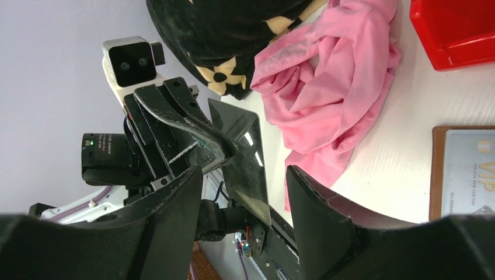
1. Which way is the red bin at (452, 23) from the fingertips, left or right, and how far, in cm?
18.2 cm right, more or less.
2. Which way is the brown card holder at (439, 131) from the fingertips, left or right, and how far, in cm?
20.3 cm right, more or less.
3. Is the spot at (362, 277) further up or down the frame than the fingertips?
In the frame, the spot at (362, 277) appears further down.
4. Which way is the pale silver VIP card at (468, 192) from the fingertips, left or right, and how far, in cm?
20.9 cm right, more or less.
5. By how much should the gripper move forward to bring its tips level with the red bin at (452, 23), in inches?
Roughly 5.4 in ahead of the tips.
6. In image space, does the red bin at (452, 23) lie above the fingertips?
Yes.
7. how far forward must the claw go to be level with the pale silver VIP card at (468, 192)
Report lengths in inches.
Roughly 1.1 in.
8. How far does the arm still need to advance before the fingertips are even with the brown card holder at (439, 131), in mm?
Looks like 91 mm.
